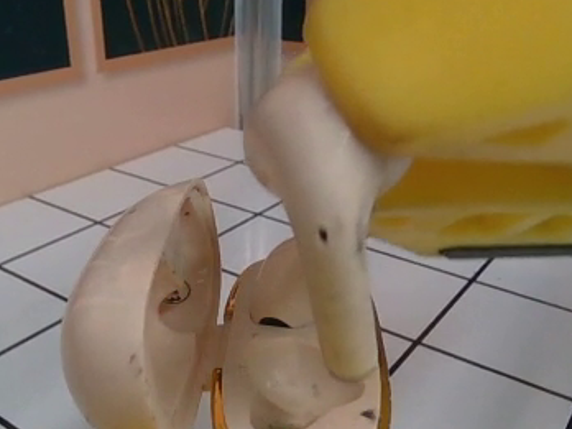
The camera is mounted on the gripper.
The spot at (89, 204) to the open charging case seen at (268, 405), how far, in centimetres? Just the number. 56
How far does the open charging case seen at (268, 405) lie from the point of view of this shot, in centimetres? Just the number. 8
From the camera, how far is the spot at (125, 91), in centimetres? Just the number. 69
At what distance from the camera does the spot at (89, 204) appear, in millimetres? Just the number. 601
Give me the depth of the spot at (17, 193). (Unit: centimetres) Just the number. 61
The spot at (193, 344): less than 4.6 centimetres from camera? nope
